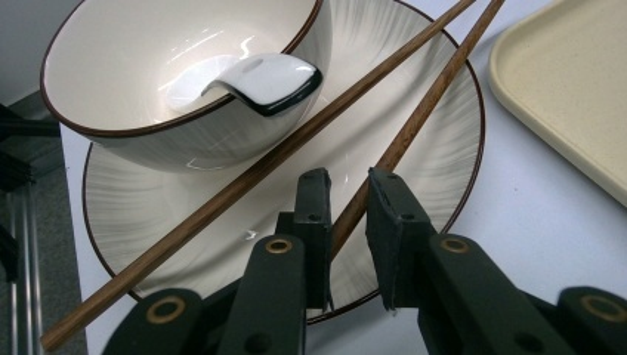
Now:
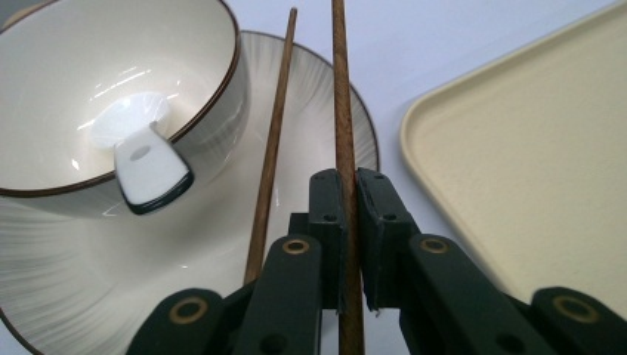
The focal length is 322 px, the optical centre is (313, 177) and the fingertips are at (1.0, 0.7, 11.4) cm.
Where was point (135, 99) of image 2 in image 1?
[209, 63]
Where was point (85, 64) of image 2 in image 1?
[161, 26]
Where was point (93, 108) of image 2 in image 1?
[170, 71]
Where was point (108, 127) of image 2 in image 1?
[184, 90]
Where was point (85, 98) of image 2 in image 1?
[162, 61]
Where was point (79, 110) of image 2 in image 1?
[157, 72]
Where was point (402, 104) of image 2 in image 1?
[487, 40]
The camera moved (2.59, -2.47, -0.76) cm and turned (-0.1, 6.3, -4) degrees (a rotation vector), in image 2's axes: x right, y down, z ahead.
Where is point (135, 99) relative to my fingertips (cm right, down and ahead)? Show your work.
In image 1: (209, 63)
Lens distortion: small
With the camera's turn undone = (209, 63) rotated by (0.1, -6.3, 4) degrees = (177, 49)
Parallax in y = 49 − 99 = -50 px
Pixels from centre = 49 − 177 = -128 px
Depth = (focal length × move down − pixels from centre × move ahead) ÷ parallax = (322 × (-2.47) − (-128) × (-0.76)) ÷ (-50) = (-795.34 − 97.28) ÷ (-50) = -892.62 ÷ (-50) = 17.9 cm
Right of the camera ≈ -10.1 cm
Down from the camera ≈ -4.3 cm
From the fingertips = (right, down, depth) − fingertips = (-10.1, -4.3, 17.9) − (1.0, 0.7, 11.4) = (-11.1, -5.0, 6.5) cm
If I closed now, would that point be between the fingertips? no
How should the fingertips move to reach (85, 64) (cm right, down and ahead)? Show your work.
In image 1: (161, 26)
Lens distortion: small
With the camera's turn undone = (161, 26) rotated by (0.1, -6.3, 4) degrees = (127, 4)
Parallax in y = 4 − 64 = -60 px
Pixels from centre = 4 − 177 = -173 px
Depth = (focal length × move down − pixels from centre × move ahead) ÷ parallax = (322 × (-2.47) − (-173) × (-0.76)) ÷ (-60) = (-795.34 − 131.48) ÷ (-60) = -926.82 ÷ (-60) = 15.4 cm
Right of the camera ≈ -11.1 cm
Down from the camera ≈ -5.5 cm
From the fingertips = (right, down, depth) − fingertips = (-11.1, -5.5, 15.4) − (1.0, 0.7, 11.4) = (-12.1, -6.2, 4.0) cm
If I closed now, would that point be between the fingertips? no
